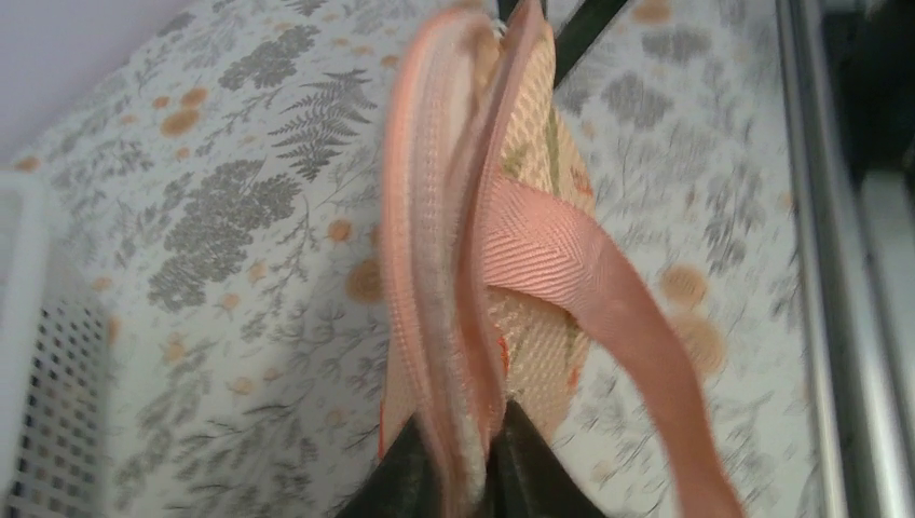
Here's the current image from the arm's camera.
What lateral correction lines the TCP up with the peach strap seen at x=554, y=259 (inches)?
right: 0.9 in

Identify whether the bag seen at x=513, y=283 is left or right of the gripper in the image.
right

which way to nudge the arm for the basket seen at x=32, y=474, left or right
left

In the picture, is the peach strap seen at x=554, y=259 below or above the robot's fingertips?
above

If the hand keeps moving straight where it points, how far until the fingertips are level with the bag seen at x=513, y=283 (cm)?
2.8 cm

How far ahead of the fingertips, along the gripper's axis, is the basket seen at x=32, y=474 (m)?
0.074 m

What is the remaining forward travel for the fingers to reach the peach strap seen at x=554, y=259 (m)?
0.038 m

